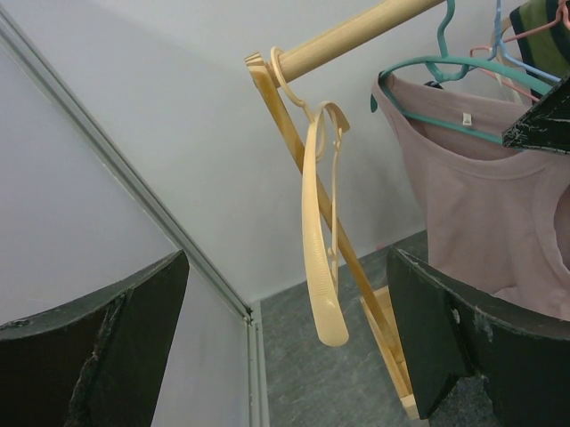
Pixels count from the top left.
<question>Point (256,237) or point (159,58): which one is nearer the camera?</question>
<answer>Going with point (159,58).</answer>
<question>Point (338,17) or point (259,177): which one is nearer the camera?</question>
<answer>Going with point (338,17).</answer>
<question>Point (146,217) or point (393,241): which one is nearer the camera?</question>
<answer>Going with point (146,217).</answer>
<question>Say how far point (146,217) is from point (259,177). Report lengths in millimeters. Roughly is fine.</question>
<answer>I'd say 252 mm.</answer>
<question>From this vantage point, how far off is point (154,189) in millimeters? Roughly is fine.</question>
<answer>Looks like 744 mm.</answer>
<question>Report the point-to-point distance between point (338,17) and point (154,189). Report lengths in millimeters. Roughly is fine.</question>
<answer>Best guess: 495 mm.</answer>
